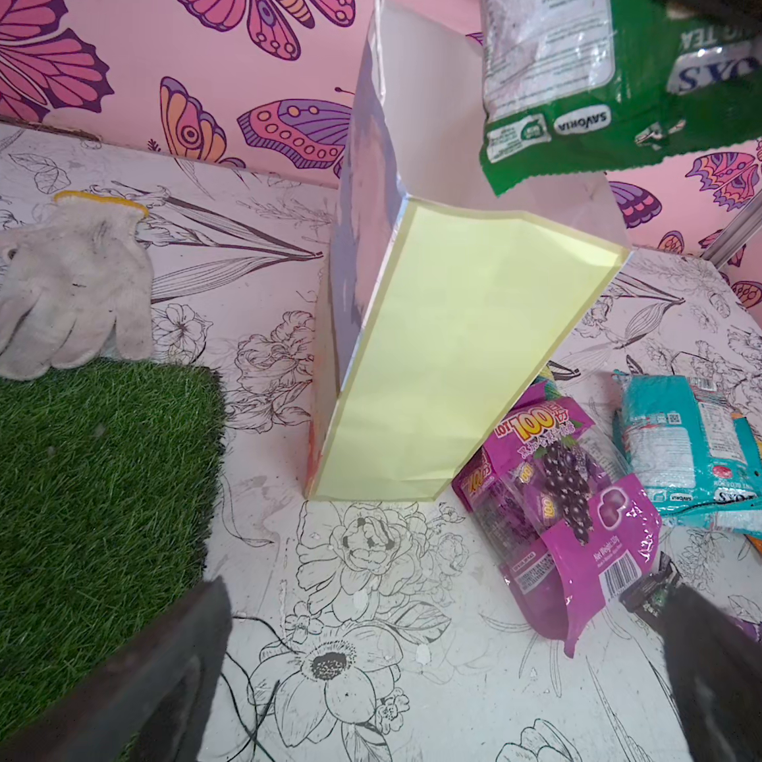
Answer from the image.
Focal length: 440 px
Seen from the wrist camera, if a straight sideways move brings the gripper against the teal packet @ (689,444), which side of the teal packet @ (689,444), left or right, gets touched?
Left.
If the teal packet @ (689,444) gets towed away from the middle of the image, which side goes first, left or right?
Right.
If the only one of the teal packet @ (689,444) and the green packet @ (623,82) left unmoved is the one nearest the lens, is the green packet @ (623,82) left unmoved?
Yes.
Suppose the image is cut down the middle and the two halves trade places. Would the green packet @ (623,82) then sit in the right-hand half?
No.
